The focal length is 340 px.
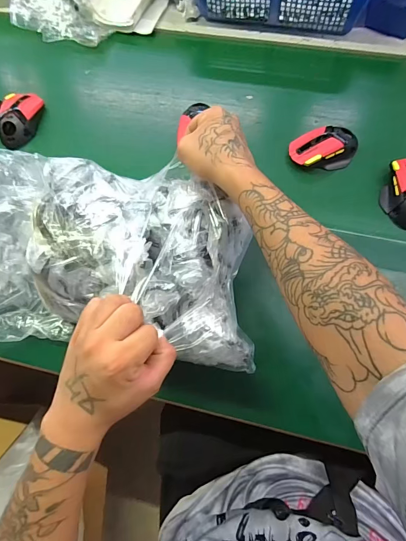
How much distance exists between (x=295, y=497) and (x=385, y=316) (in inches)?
11.62

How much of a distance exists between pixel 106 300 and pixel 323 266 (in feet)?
0.658

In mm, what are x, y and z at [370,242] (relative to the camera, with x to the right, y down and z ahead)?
(263, -44, 528)

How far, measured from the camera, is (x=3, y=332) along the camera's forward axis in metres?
0.483

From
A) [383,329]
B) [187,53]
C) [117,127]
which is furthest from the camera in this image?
[187,53]

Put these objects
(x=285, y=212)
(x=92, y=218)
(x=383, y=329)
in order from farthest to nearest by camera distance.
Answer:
(x=92, y=218)
(x=285, y=212)
(x=383, y=329)

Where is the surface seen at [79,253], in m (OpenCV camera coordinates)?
(-0.140, -0.020, 0.387)

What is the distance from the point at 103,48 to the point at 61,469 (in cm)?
76.1

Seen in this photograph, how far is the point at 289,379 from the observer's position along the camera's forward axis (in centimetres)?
47.4

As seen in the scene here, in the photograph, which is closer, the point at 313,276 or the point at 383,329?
the point at 383,329

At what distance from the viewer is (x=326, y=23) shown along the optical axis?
640mm

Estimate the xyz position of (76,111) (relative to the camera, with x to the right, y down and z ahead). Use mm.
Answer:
(-241, -304, 641)

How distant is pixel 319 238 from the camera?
0.311m

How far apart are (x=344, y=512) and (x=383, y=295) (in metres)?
0.301

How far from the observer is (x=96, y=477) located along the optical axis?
78.5 cm

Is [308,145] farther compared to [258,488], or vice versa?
[308,145]

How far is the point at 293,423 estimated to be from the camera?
0.458m

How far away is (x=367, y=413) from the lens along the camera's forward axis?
258mm

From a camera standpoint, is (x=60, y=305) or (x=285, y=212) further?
(x=60, y=305)

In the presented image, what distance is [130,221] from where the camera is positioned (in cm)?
39.7

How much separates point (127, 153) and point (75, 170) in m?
0.223

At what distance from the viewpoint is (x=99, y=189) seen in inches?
15.75

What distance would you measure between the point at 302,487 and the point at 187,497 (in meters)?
0.176
